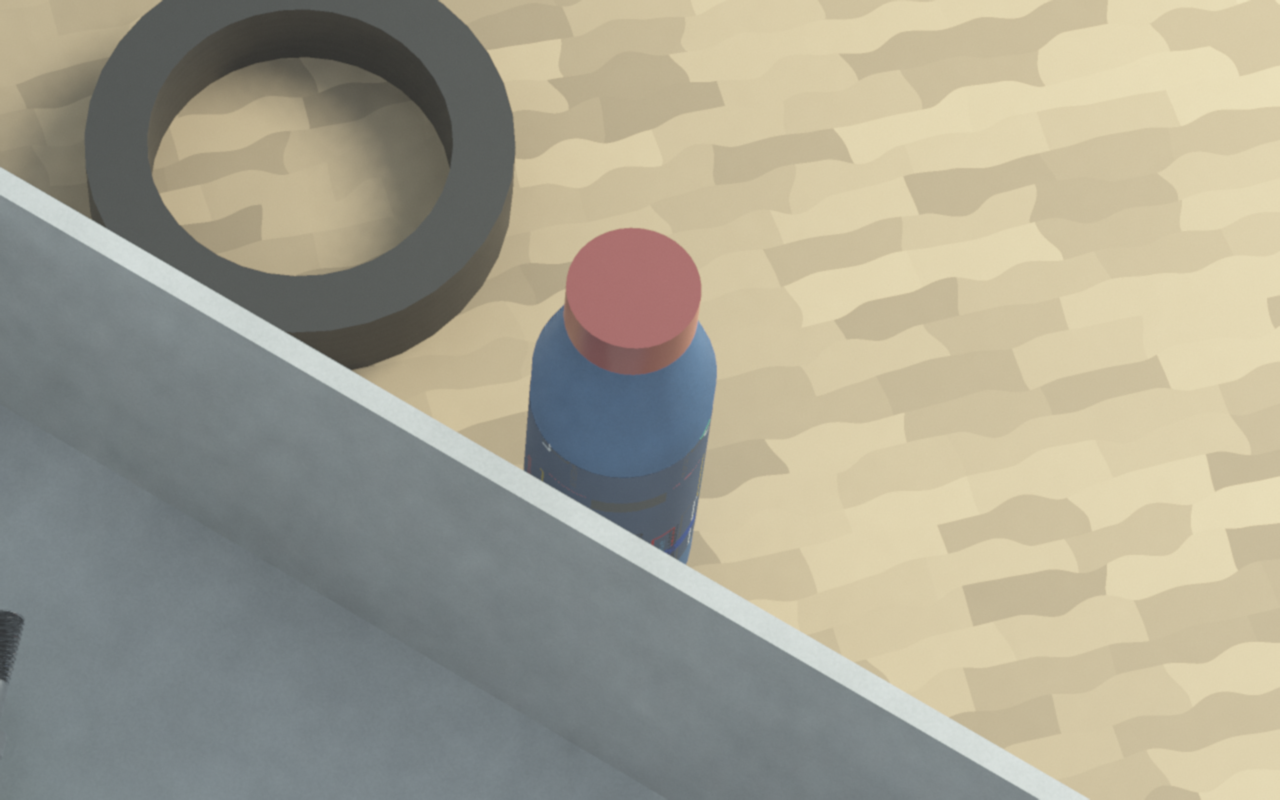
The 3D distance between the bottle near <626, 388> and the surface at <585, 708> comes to 94 millimeters.
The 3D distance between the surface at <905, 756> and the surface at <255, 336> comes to 170 millimeters.
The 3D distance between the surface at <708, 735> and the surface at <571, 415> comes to 81 millimeters.
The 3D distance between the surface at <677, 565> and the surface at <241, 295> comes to 179 millimeters.
